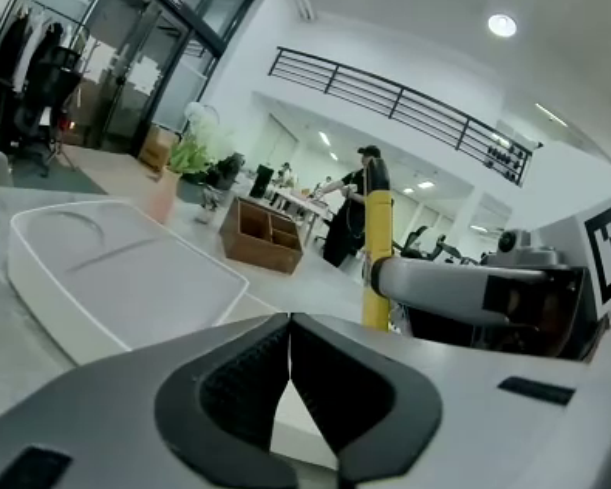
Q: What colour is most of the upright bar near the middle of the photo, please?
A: The upright bar is mostly yellow.
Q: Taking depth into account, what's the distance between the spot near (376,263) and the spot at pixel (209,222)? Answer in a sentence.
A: In the real scene, the spot near (376,263) and the spot at pixel (209,222) are separated by 0.60 m, point to point.
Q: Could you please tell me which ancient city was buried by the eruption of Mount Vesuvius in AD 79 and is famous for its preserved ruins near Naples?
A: Pompeii
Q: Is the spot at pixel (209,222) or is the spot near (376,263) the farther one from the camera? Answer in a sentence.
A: In terms of distance to the camera, between the spot at pixel (209,222) and the spot near (376,263) the larger belongs to the spot at pixel (209,222).
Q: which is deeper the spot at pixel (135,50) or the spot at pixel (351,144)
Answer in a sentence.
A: Ranking the spot at pixel (135,50) and the spot at pixel (351,144) by depth, the farther comes out as the spot at pixel (351,144).
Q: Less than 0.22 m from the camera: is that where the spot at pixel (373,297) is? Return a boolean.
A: True
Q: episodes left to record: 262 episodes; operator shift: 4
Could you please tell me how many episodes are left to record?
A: There are 262 episodes left to record.
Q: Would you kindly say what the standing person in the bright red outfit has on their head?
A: A dark cap, but the outfit is black
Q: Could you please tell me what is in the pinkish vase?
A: A leafy plant with white flowers
